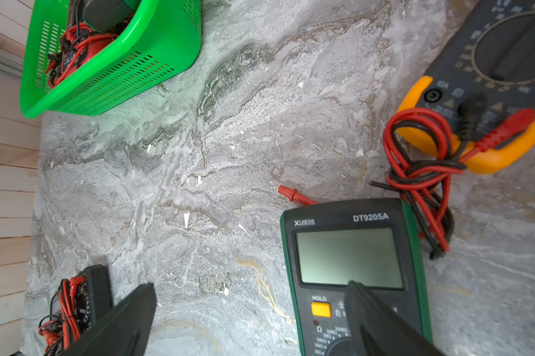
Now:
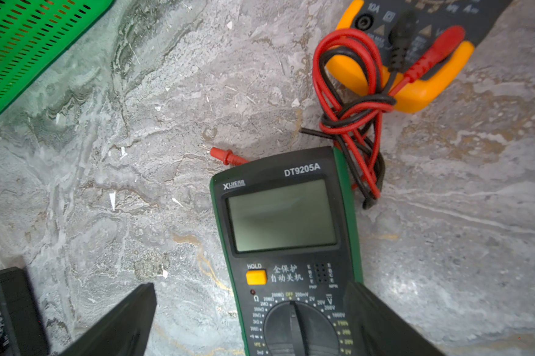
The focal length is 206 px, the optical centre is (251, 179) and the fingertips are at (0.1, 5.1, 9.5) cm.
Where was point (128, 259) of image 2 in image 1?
[194, 272]
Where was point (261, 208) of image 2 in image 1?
[329, 246]
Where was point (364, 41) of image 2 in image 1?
[435, 118]
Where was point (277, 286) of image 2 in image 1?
[341, 321]
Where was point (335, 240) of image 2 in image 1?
[402, 286]
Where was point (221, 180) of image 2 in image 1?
[293, 217]
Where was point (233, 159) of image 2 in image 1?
[299, 197]
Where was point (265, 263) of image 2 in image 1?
[329, 297]
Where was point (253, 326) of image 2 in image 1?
[314, 355]
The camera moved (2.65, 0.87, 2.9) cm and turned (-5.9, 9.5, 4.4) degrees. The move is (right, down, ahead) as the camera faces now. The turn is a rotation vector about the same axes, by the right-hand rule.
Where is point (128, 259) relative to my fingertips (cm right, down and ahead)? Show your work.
In image 1: (194, 272)
Lens distortion: small
Without the rotation = (194, 272) rotated by (5.9, -9.5, -4.4) degrees = (165, 257)
Disparity in x = 165 - 128 = 37 px
Pixels from centre = 165 - 251 = -86 px
Depth = (focal length * move right - pixels from centre * move ahead) / disparity = (206 * 2.65 - (-86) * 2.9) / 37 = (545.9 - (-249.4)) / 37 = 795.3 / 37 = 21.5 cm
Right of the camera ~ -12.9 cm
Down from the camera ~ 7.8 cm
Offset = (right, down, depth) - fingertips = (-12.9, 7.8, 21.5) - (0.1, 5.1, 9.5) = (-13.0, 2.7, 12.0) cm
Is that point where the fingertips would close? no
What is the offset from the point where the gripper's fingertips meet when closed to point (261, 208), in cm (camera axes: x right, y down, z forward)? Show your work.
In image 1: (329, 246)
Lens distortion: small
Without the rotation = (329, 246) rotated by (5.9, -9.5, -4.4) degrees = (294, 216)
Disparity in x = 294 - 261 = 33 px
Pixels from centre = 294 - 251 = 43 px
Depth = (focal length * move right - pixels from centre * move ahead) / disparity = (206 * 2.65 - 43 * 2.9) / 33 = (545.9 - 124.7) / 33 = 421.2 / 33 = 12.8 cm
Right of the camera = (x - centre x) * depth / focal length = (261 - 251) * 12.8 / 206 = 0.6 cm
Down from the camera = (y - centre y) * depth / focal length = (208 - 179) * 12.8 / 206 = 1.8 cm
Offset = (right, down, depth) - fingertips = (0.6, 1.8, 12.8) - (0.1, 5.1, 9.5) = (0.5, -3.3, 3.3) cm
Is that point where the fingertips would close? no
